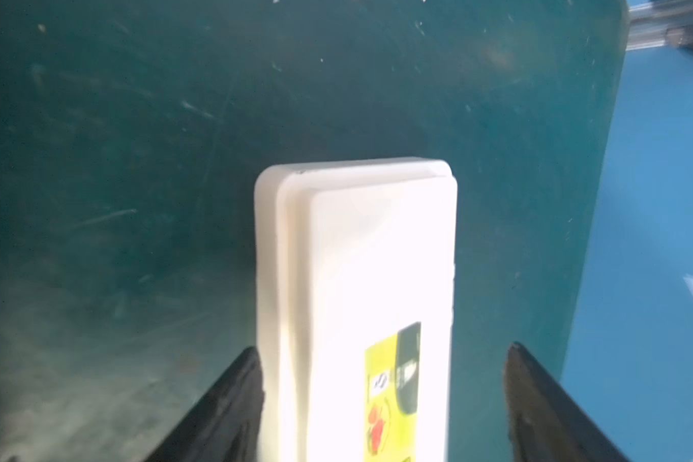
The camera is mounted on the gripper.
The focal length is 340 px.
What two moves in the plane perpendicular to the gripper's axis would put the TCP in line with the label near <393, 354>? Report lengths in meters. 0.007 right, then 0.027 down
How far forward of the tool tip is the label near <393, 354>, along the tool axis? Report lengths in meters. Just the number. 0.028
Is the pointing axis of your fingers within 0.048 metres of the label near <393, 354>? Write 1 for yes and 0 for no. 1
